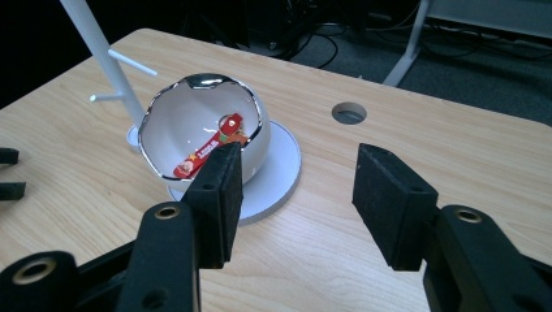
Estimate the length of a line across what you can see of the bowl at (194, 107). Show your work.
Real size ~ 13.5 cm
Opposite edges: (138, 140), (269, 121)
Size in the image = sqrt((269 - 138)**2 + (140 - 121)**2) = 132 px
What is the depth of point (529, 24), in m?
1.231
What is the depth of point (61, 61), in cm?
88.5
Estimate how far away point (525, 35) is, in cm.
155.8
